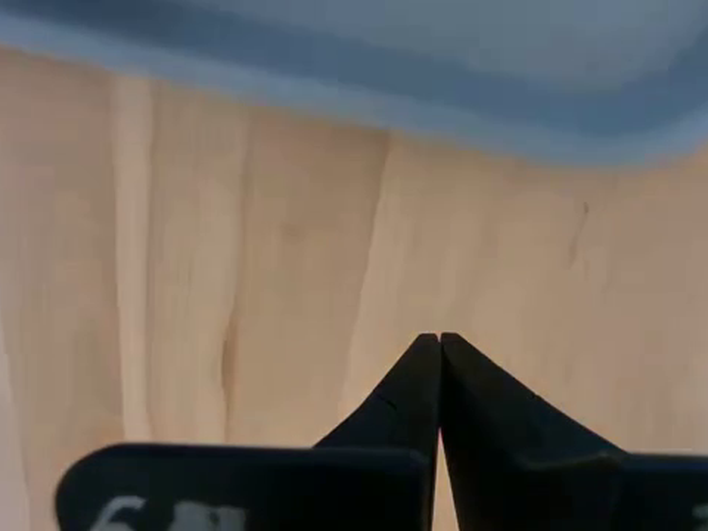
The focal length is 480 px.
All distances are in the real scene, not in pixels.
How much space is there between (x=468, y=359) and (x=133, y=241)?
0.143m

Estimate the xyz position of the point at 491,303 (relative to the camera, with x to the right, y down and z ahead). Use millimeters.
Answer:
(53, 14, 179)

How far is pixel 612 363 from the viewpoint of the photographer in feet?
0.604

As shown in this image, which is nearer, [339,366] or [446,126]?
[446,126]

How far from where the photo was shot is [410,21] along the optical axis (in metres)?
0.147

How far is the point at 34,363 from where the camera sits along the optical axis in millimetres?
209

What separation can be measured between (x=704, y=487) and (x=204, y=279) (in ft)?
0.574

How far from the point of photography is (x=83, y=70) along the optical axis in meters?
0.159

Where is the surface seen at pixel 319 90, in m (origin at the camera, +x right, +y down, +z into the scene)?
(-0.011, -0.055, 0.153)

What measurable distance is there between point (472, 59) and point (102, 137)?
4.98 inches

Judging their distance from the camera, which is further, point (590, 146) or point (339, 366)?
point (339, 366)

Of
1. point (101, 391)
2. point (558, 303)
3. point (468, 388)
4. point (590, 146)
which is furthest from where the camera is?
point (101, 391)

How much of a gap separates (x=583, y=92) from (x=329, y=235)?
9.8cm

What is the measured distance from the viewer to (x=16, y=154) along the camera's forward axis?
174mm

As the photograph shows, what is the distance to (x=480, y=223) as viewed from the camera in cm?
16.8

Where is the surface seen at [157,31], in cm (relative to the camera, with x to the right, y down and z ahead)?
(-6.1, -7.3, 15.4)

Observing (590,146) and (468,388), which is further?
(590,146)

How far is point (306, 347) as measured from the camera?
194 mm

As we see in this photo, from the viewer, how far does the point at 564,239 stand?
0.167 metres

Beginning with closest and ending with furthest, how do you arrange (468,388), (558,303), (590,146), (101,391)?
(468,388) < (590,146) < (558,303) < (101,391)

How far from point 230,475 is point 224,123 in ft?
0.474

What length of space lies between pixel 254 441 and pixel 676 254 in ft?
0.618

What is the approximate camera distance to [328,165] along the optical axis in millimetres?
166
